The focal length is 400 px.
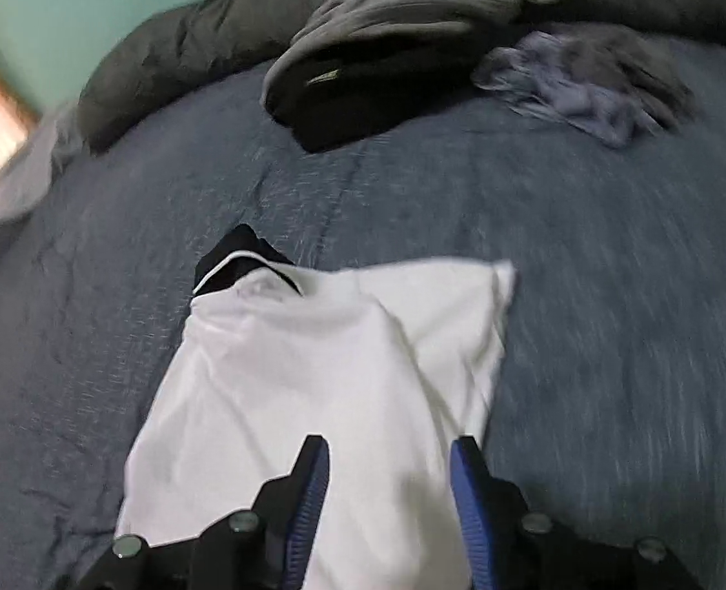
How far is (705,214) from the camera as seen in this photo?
0.679 feet

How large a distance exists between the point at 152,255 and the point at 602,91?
485mm

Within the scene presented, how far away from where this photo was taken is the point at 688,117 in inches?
10.60

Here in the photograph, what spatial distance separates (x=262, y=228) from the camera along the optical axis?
0.358 m

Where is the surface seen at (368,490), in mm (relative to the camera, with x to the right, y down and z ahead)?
(2, 92, 172)

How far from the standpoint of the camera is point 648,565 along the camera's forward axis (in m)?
0.050

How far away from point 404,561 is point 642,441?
12.5 centimetres

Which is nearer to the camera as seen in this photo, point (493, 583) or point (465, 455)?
point (493, 583)

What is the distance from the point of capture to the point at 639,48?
26.4 cm

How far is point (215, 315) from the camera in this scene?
0.248 m

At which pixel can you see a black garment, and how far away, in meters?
(339, 110), 0.372 meters

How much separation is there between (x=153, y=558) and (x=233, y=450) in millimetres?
143

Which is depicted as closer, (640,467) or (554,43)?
(640,467)

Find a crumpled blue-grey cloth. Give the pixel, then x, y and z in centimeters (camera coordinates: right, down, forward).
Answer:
(583,77), at (19.6, -20.9, 28.6)

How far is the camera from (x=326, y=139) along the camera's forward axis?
38.9cm

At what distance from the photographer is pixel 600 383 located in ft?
0.567

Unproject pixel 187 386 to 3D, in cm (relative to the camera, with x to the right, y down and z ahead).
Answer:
(-11.6, 5.7, 23.9)

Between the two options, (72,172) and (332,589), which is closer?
(332,589)

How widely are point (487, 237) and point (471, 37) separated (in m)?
0.279
